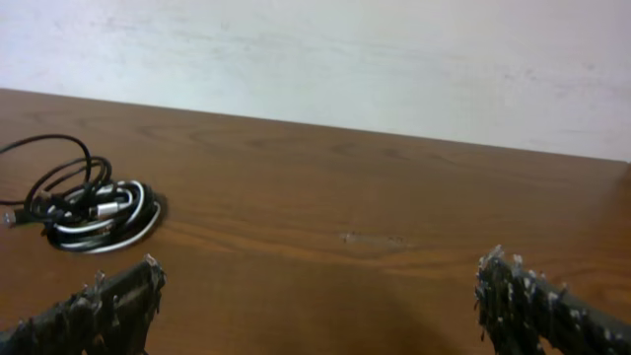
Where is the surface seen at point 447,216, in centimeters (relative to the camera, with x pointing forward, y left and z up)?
(40.8, -17.2, -5.2)

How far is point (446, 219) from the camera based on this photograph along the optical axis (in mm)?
402

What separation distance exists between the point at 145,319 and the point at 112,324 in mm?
15

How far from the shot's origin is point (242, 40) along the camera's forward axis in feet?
1.817

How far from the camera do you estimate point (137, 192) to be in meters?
0.346

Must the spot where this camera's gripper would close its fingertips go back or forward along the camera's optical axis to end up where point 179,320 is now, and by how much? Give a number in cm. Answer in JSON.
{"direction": "forward", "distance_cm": 16.4}

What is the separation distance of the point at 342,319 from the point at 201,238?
0.168 m

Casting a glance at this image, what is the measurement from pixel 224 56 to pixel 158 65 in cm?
12.9

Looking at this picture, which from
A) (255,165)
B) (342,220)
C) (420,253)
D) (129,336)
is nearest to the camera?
(129,336)

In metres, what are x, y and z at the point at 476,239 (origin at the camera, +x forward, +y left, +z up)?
(0.375, -0.194, -0.075)

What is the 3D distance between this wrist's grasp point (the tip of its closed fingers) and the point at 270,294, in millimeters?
209

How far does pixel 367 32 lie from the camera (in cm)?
53.0

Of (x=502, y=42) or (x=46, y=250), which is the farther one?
(x=502, y=42)

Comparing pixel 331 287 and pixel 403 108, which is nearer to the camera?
pixel 331 287

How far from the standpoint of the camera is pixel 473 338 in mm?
267

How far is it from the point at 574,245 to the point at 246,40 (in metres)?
0.560

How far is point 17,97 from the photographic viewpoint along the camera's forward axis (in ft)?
2.015

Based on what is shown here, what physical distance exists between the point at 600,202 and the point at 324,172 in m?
0.411

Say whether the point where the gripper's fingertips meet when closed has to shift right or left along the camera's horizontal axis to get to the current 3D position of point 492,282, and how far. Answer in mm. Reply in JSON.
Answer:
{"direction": "right", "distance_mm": 48}

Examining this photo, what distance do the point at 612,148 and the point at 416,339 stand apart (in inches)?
23.94

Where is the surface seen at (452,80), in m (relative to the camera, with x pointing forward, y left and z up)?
(0.558, -0.244, 0.167)

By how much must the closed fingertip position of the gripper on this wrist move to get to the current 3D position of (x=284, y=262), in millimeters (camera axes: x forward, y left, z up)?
(226, 28, -52)

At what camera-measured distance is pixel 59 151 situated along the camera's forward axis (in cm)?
46.1

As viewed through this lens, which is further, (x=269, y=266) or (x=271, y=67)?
(x=271, y=67)

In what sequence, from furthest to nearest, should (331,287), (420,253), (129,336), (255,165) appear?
(255,165)
(420,253)
(331,287)
(129,336)

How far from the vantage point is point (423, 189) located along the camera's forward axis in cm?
45.6

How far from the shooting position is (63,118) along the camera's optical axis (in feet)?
1.812
